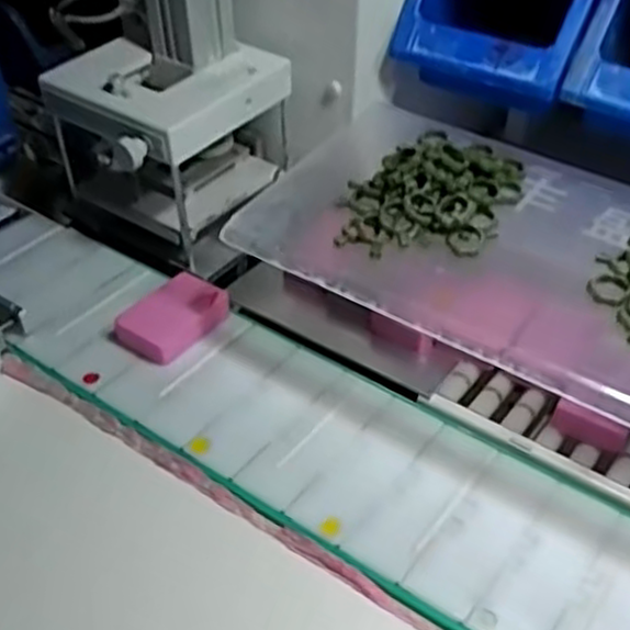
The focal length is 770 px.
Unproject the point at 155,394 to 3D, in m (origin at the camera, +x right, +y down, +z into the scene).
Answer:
(-0.100, 0.052, 0.484)

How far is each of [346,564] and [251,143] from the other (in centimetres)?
38.7

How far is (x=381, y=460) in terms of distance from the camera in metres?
0.44

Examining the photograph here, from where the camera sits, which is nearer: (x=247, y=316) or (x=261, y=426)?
(x=261, y=426)

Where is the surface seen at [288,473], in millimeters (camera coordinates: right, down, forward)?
(-15, 93, 439)

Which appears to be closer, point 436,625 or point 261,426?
point 436,625

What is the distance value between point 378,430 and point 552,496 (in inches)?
4.27

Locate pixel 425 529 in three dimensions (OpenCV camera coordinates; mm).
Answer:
(61, 117, 407)

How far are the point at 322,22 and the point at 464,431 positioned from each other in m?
0.31

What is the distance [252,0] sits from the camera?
1.983ft

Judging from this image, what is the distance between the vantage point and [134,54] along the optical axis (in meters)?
0.62

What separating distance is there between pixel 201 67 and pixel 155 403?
254 mm

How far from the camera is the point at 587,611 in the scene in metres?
0.37

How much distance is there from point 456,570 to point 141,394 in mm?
223

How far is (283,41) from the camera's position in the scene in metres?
0.61

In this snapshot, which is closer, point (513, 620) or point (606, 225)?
point (513, 620)

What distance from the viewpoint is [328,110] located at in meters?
0.62

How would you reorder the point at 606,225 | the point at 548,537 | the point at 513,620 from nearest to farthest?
1. the point at 513,620
2. the point at 548,537
3. the point at 606,225

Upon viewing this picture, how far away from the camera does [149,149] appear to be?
540mm

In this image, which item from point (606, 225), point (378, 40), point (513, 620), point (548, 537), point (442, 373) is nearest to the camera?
point (513, 620)

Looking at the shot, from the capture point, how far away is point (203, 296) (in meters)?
0.53

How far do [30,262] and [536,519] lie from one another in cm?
40.2

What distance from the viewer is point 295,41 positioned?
23.83 inches
